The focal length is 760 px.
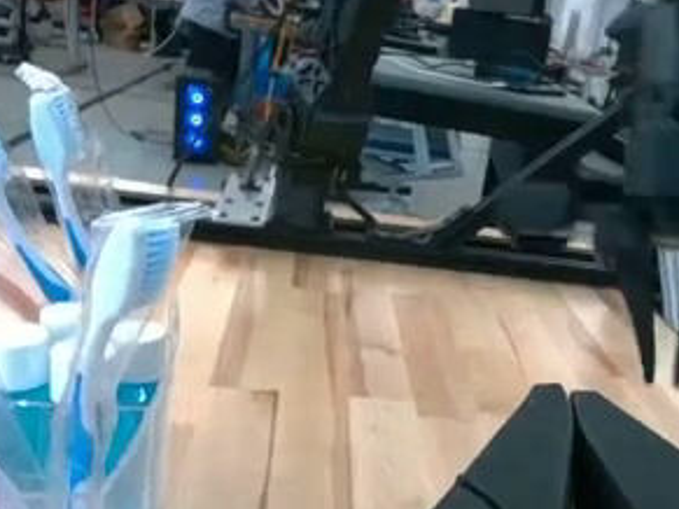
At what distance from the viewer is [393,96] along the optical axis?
2.914ft

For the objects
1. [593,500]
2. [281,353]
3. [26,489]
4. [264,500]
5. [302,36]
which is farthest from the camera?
[302,36]

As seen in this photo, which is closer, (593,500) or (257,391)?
(593,500)

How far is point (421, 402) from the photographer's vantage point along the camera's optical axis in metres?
0.44

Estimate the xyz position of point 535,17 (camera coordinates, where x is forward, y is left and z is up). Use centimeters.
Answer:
(101.1, -26.6, 32.3)

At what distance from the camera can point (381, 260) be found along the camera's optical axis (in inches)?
25.36

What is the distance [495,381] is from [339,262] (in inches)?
7.92

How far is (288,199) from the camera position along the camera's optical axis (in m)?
0.66

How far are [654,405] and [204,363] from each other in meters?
0.28

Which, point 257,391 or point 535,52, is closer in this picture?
point 257,391

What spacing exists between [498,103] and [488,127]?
0.03 m

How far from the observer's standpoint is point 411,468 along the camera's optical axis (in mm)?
378

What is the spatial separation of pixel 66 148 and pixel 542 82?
83.1 cm

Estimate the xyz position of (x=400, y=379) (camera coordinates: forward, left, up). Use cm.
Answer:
(46.0, -3.8, -7.6)

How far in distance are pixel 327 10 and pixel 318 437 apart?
0.38 m

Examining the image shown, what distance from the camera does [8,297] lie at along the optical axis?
0.33m

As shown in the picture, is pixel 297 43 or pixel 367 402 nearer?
pixel 367 402

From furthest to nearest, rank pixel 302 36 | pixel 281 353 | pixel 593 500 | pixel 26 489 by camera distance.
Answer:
1. pixel 302 36
2. pixel 281 353
3. pixel 26 489
4. pixel 593 500

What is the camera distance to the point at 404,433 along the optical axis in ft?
1.33

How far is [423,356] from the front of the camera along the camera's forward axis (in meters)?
0.49

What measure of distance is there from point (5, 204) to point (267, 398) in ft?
0.56

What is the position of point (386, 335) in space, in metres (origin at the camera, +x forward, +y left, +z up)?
(0.513, -0.033, -0.054)

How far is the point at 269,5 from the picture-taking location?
2.85 meters
